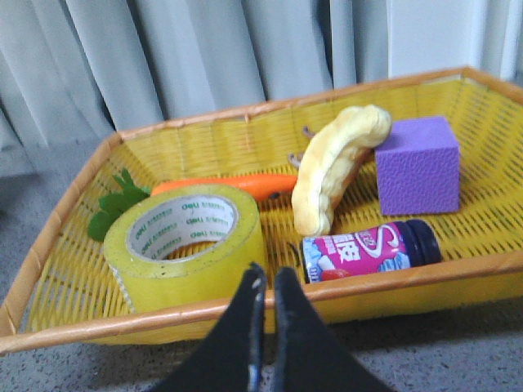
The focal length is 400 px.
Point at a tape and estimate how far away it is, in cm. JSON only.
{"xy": [178, 218], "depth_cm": 33.6}
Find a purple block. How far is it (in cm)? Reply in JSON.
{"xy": [418, 158], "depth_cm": 30.6}
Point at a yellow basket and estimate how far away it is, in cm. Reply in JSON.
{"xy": [66, 281], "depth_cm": 27.8}
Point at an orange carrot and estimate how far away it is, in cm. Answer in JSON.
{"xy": [264, 187], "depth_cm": 36.3}
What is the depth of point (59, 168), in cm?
55.6
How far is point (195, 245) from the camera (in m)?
0.353
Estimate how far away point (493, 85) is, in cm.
36.9
